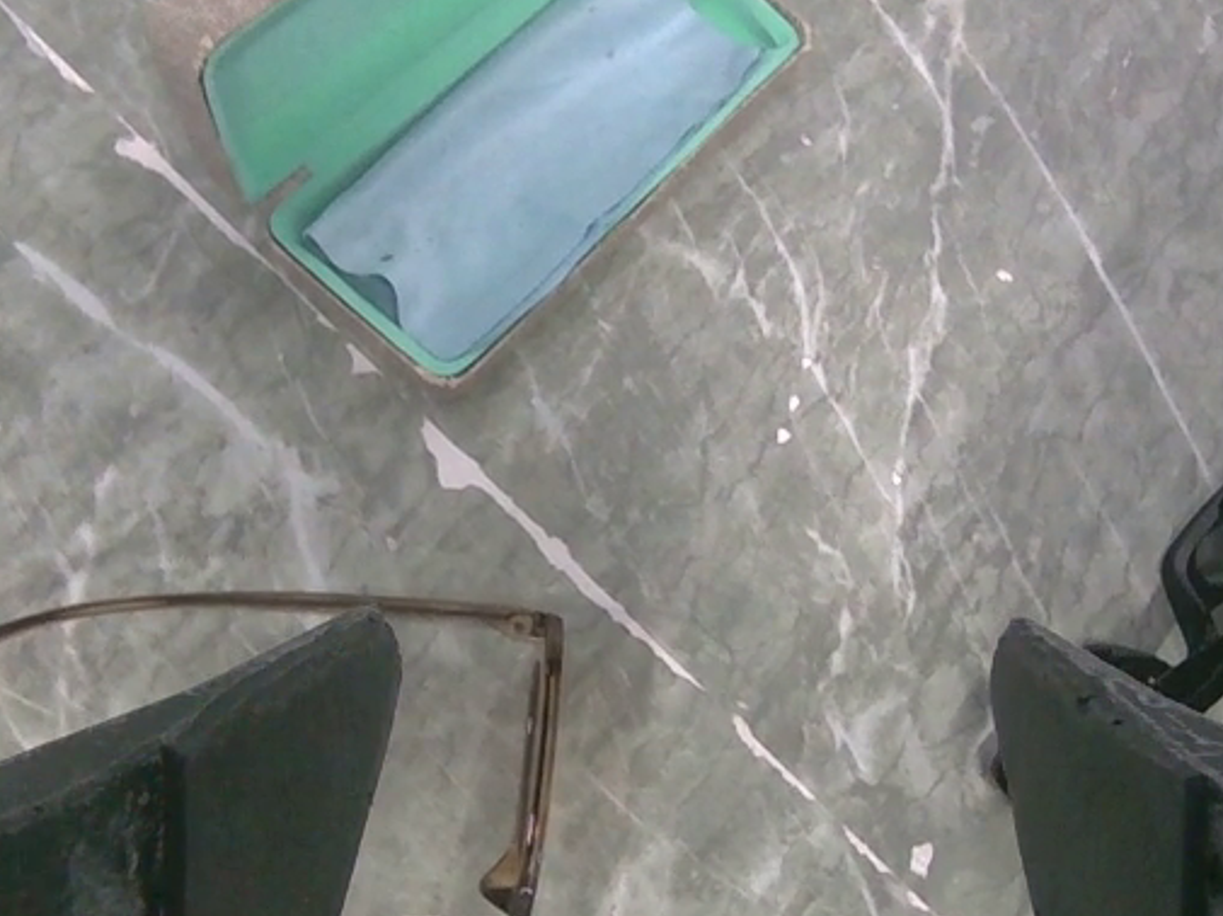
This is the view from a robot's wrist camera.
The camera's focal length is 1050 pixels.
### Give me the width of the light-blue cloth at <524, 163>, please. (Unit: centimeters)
Roughly 5.9 cm.

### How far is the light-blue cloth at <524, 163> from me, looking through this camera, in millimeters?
Roughly 291 mm.

